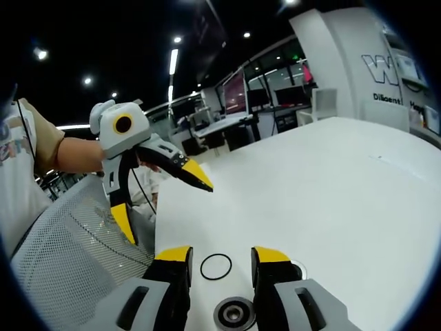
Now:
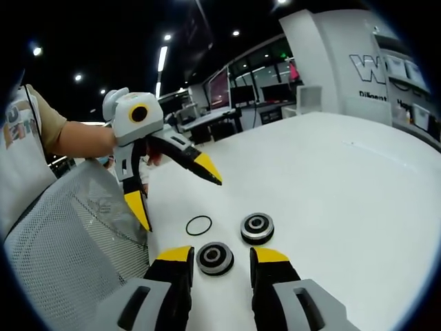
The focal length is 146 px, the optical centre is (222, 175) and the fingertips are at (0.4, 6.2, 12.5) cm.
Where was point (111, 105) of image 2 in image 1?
[97, 118]
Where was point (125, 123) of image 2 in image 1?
[111, 134]
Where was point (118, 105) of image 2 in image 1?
[102, 118]
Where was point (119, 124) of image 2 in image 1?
[105, 136]
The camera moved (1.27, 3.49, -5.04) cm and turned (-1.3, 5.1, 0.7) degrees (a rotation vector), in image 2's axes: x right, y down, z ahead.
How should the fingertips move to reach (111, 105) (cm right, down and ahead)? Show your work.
Match in image 1: (97, 118)
Lens distortion: large, but it mostly cancels out here
Without the rotation = (97, 118) rotated by (1.3, -5.1, -0.7) degrees = (70, 111)
Disparity in x = 70 − 111 = -41 px
Pixels from centre = 70 − 222 = -152 px
Depth = (focal length × move right − pixels from centre × move ahead) ÷ disparity = (146 × 1.27 − (-152) × (-5.04)) ÷ (-41) = (185.42 − 766.08) ÷ (-41) = -580.66 ÷ (-41) = 14.2 cm
Right of the camera ≈ -15.3 cm
Down from the camera ≈ -9.6 cm
From the fingertips = (right, down, depth) − fingertips = (-15.3, -9.6, 14.2) − (0.4, 6.2, 12.5) = (-15.7, -15.8, 1.7) cm
Between the fingers? no
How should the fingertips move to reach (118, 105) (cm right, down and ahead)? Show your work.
Match in image 1: (102, 118)
Lens distortion: large, but it mostly cancels out here
Without the rotation = (102, 118) rotated by (1.3, -5.1, -0.7) degrees = (76, 111)
Disparity in x = 76 − 118 = -42 px
Pixels from centre = 76 − 222 = -146 px
Depth = (focal length × move right − pixels from centre × move ahead) ÷ disparity = (146 × 1.27 − (-146) × (-5.04)) ÷ (-42) = (185.42 − 735.84) ÷ (-42) = -550.42 ÷ (-42) = 13.1 cm
Right of the camera ≈ -12.9 cm
Down from the camera ≈ -8.6 cm
From the fingertips = (right, down, depth) − fingertips = (-12.9, -8.6, 13.1) − (0.4, 6.2, 12.5) = (-13.3, -14.8, 0.6) cm
Between the fingers? no
